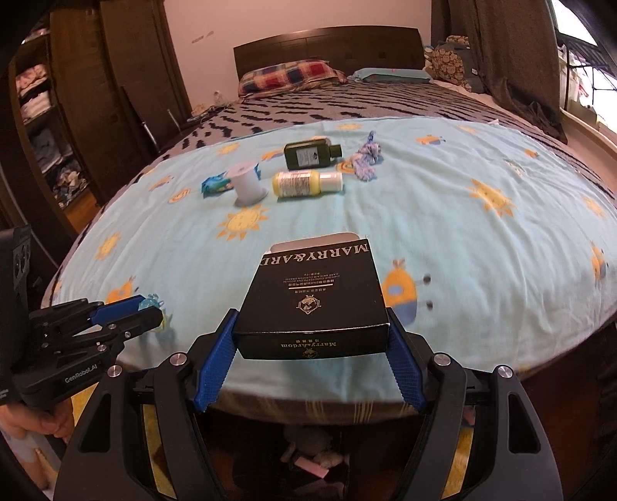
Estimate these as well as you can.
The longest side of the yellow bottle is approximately 8.3 cm.
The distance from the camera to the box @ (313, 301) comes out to 10.9 cm.
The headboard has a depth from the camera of 130.3 cm.
